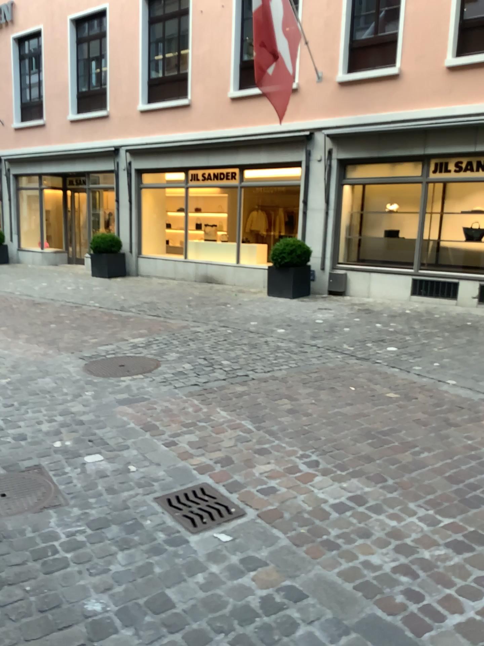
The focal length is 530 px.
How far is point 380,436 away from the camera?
346cm

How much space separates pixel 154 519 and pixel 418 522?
1.22 metres

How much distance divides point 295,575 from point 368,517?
573mm

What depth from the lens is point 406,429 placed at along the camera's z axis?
360cm

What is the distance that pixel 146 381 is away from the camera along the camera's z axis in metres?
4.67

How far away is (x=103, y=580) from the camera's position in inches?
79.6

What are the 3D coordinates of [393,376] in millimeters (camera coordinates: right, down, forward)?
(1392, 549, 4891)

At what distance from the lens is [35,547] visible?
222 cm

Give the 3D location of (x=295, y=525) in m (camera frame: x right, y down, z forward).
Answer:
(0.25, 0.95, 2.43)

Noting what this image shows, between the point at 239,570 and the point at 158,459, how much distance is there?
1.14 m

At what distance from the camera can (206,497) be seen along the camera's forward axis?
8.82 feet

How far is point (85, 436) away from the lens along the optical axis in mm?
3430

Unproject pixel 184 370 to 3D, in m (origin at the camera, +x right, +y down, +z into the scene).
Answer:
(-0.53, 0.51, 4.99)

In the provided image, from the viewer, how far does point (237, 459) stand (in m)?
3.14

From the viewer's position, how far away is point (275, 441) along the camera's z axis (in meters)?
3.40

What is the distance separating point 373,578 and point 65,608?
3.74ft
